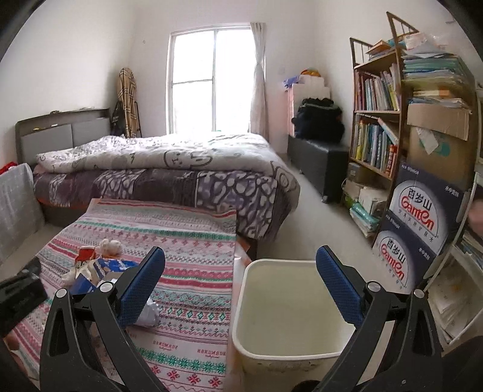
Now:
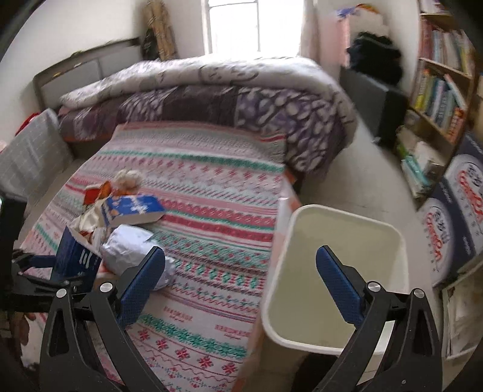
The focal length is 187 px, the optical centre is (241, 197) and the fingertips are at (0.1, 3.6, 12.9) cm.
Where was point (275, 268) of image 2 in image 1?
[237, 305]
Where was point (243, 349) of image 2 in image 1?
[223, 365]
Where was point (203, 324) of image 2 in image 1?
[187, 350]
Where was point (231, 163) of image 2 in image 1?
[194, 236]
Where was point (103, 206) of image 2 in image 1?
[96, 264]
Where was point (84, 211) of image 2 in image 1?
[79, 266]
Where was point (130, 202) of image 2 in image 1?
[118, 264]
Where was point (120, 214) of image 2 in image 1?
[111, 271]
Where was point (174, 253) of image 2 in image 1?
[157, 302]
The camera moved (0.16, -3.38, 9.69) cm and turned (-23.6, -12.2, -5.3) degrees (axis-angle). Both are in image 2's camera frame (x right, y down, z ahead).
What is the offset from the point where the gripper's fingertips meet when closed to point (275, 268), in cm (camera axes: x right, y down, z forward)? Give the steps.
In image 1: (237, 305)
Lens distortion: too large to triangulate
Depth by eye ≈ 22.8 cm
Right of the camera ≈ 4.4 cm
Down from the camera ≈ 9.3 cm
Offset = (right, down, depth) - fingertips = (4.4, 9.3, 22.8) - (0.1, 3.6, 12.9) = (4.3, 5.7, 9.9) cm
Is that point where the fingertips would close? no
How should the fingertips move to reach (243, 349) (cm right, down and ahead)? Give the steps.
In image 1: (223, 365)
Lens distortion: too large to triangulate
Depth by eye ≈ 15.9 cm
Right of the camera ≈ 0.2 cm
Down from the camera ≈ 17.3 cm
Offset = (right, down, depth) - fingertips = (0.2, 17.3, 15.9) - (0.1, 3.6, 12.9) = (0.1, 13.7, 3.0) cm
Is that point where the fingertips would close? no
